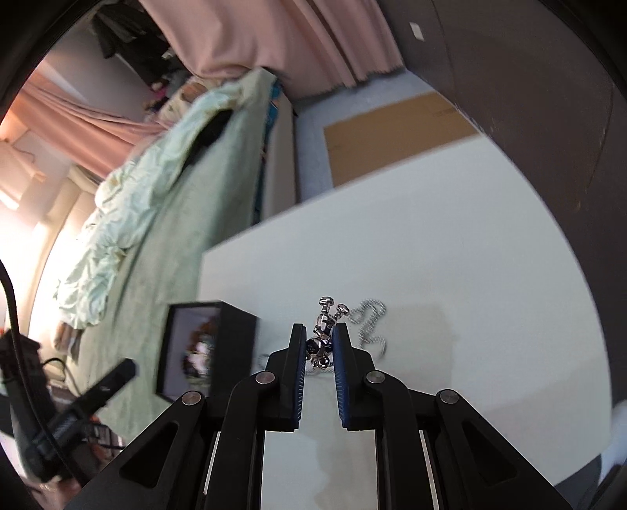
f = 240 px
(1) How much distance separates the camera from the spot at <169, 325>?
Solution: about 25 centimetres
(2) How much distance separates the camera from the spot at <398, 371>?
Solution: about 17 centimetres
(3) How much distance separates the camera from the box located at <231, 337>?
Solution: about 21 centimetres
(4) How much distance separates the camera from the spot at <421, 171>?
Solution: about 23 centimetres
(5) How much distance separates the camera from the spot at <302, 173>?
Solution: about 106 centimetres
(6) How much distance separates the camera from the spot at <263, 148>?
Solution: about 76 centimetres
